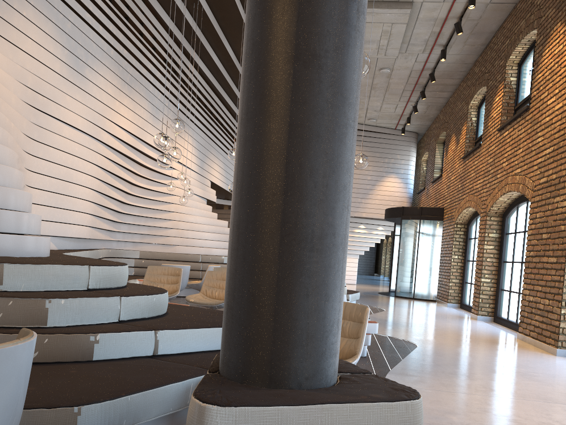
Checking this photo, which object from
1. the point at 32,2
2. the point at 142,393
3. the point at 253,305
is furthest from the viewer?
the point at 32,2

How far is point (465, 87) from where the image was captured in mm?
13750

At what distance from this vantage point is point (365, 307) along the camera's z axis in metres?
3.51

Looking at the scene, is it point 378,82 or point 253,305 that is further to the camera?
point 378,82

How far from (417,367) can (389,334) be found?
2179mm

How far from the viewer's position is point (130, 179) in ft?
29.9

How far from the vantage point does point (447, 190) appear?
578 inches

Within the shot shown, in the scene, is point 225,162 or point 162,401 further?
point 225,162

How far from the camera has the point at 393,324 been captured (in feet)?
28.4

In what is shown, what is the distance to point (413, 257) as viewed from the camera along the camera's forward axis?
591 inches

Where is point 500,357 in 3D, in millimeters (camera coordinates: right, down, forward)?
(2717, 1803, 6136)

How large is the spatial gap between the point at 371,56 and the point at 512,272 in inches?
243

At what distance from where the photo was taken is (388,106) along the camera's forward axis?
1699cm

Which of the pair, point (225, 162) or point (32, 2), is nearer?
point (32, 2)

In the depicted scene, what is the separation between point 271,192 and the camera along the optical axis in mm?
1426

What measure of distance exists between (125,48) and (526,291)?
293 inches

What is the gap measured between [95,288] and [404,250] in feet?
42.2

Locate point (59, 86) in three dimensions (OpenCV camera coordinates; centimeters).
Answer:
(-275, -154, 632)

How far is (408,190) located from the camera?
64.7ft

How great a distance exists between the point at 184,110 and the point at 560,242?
7758mm

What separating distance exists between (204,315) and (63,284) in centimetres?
111

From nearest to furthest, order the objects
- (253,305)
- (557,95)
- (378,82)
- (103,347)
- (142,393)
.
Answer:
(253,305) → (142,393) → (103,347) → (557,95) → (378,82)

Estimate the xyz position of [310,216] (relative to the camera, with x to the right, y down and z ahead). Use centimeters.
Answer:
(8, 1, 142)
